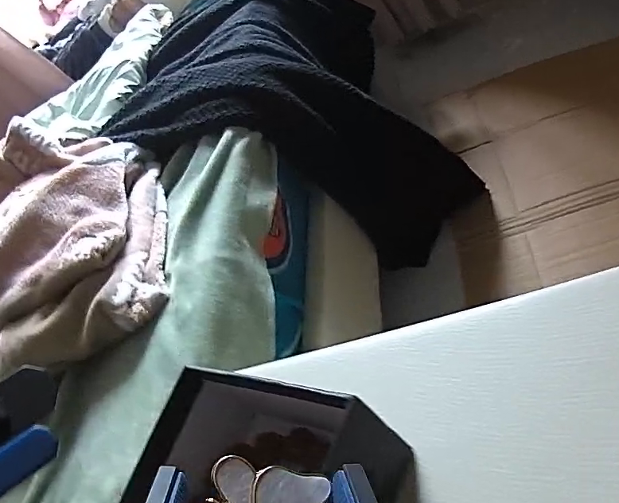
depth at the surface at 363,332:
24.6 in
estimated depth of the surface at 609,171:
29.8 in
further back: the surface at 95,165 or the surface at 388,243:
the surface at 388,243
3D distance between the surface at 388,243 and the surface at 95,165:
18.9 in
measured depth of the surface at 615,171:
29.4 in
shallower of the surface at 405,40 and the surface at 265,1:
the surface at 265,1
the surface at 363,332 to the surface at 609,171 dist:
21.8 in
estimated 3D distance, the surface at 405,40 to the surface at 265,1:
26.0 in
